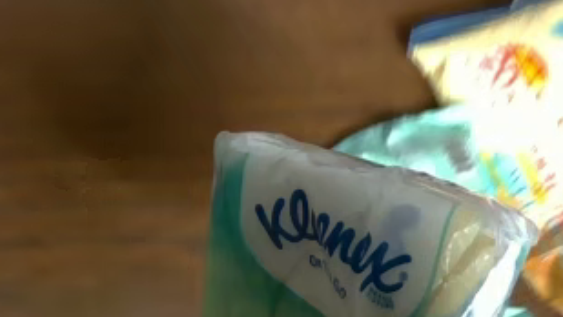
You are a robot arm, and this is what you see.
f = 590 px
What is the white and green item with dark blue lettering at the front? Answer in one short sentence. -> It is a pack of Kleenex tissues.
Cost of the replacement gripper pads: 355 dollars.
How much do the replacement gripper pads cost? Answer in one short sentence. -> The replacement gripper pads cost 355 dollars.
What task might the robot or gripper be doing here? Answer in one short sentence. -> It seems to be picking out or sorting small packaged items on a brown surface.
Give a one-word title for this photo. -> Packets
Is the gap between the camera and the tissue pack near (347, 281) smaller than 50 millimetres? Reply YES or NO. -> NO
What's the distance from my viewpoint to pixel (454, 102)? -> about 277 millimetres
